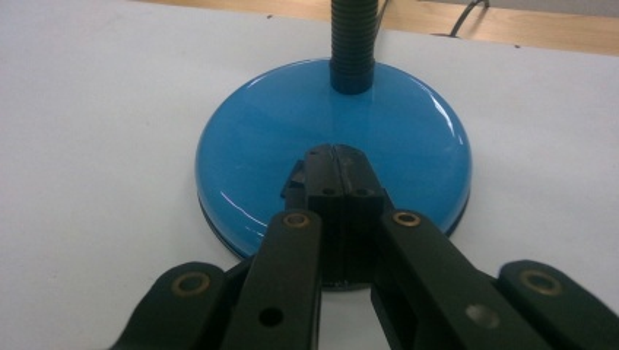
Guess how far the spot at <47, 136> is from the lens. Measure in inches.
From where the picture was taken, the spot at <47, 136> is about 8.1 in away.
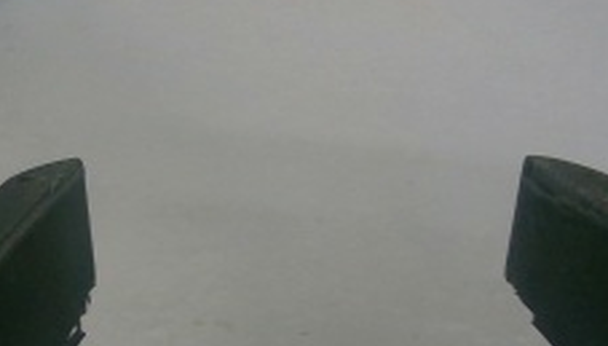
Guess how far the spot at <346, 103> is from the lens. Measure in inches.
From where the picture was taken, the spot at <346, 103> is about 7.8 in away.
